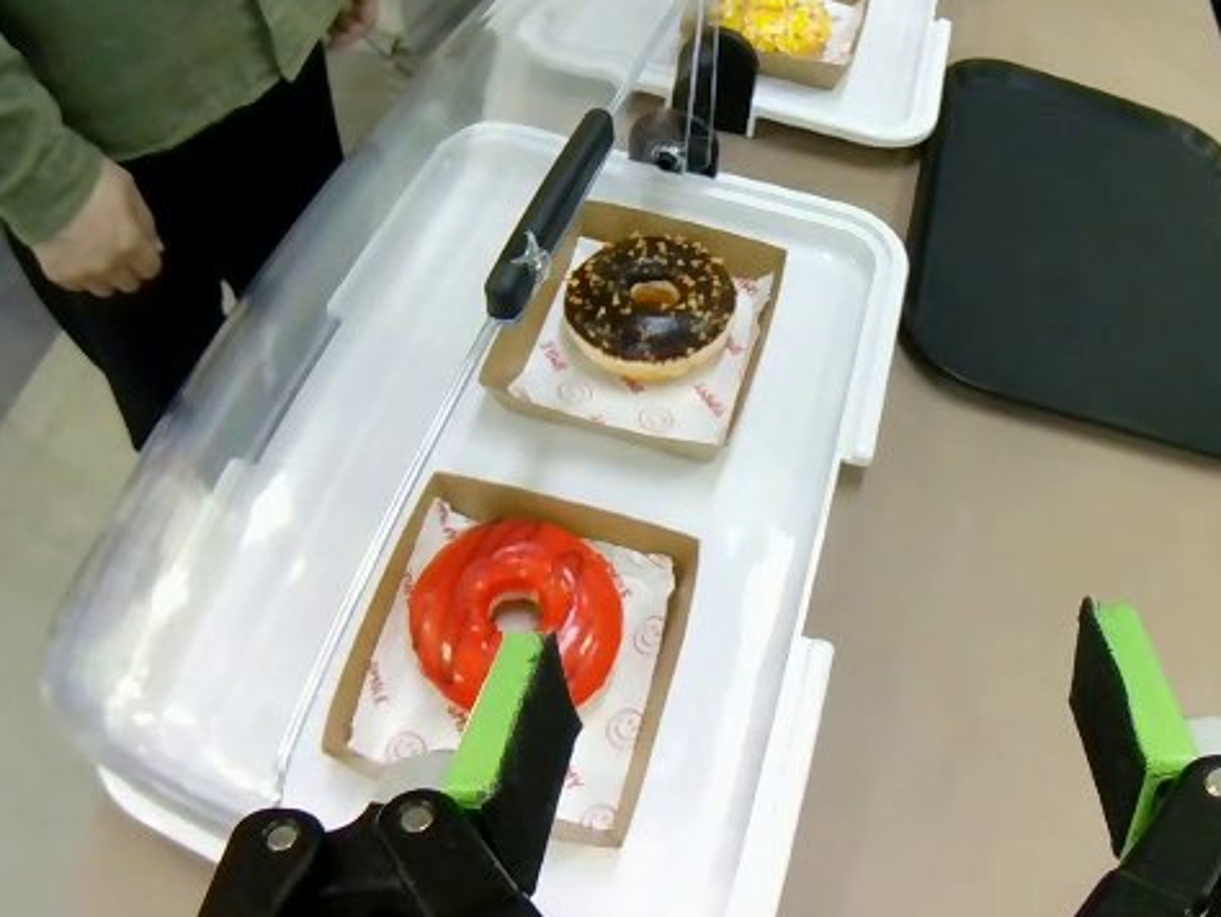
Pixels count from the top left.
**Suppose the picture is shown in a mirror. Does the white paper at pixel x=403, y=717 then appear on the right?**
yes

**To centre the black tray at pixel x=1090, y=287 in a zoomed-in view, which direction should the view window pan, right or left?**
right

